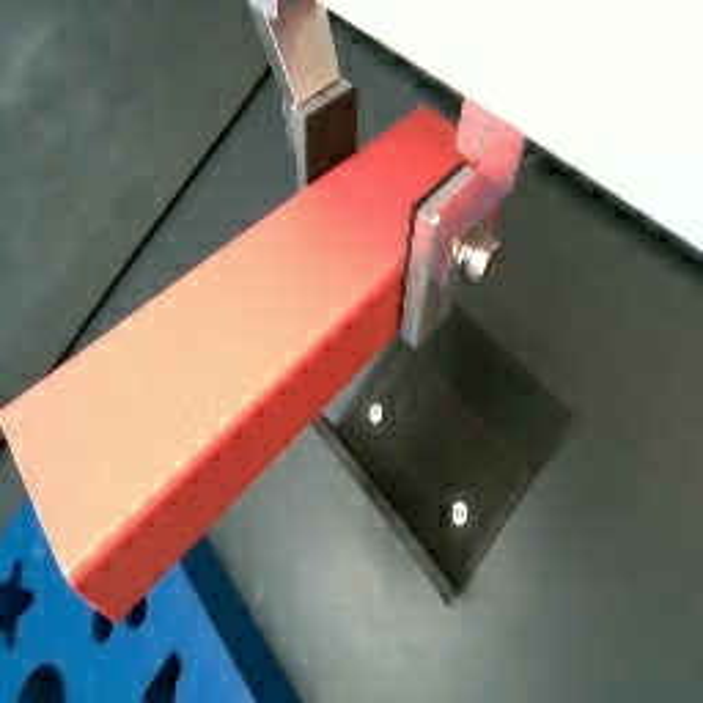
The distance from the camera to the surface at x=336, y=418 is 32.5 centimetres.
From the look of it, the surface at x=589, y=490 is 26.6 centimetres from the camera.
Between the surface at x=314, y=157 and the surface at x=517, y=366, the one closer to the camera is the surface at x=314, y=157.
Seen from the camera, the surface at x=292, y=671 lies at a depth of 29.1 centimetres.
